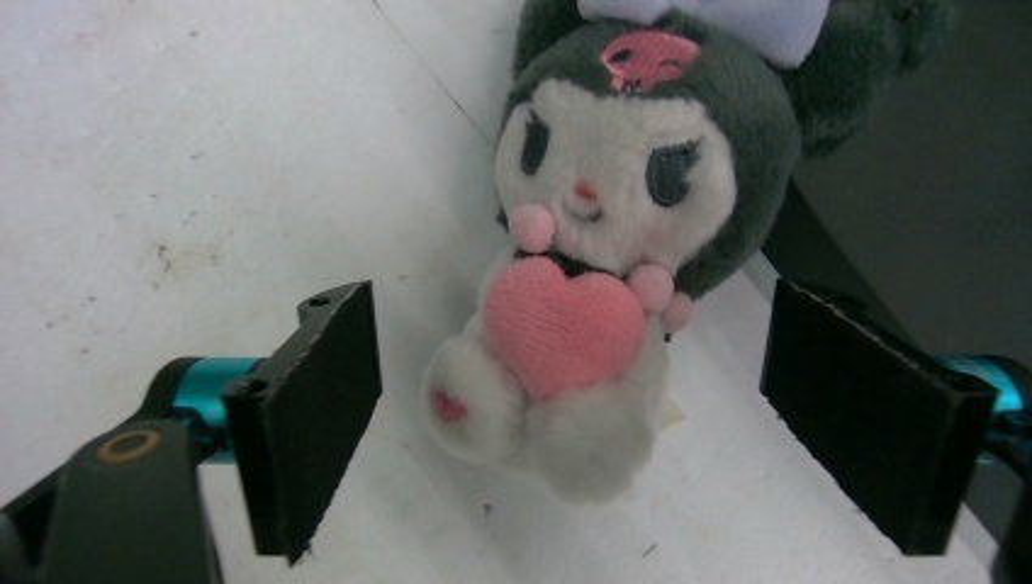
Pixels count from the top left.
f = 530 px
If the picture stays fixed, which way must the frame move to put the plush doll in the centre, left or right?
(a) left
(b) right
=> b
Could the gripper sweep through the whole right half of the photo and hit the plush doll?
(a) no
(b) yes
=> b
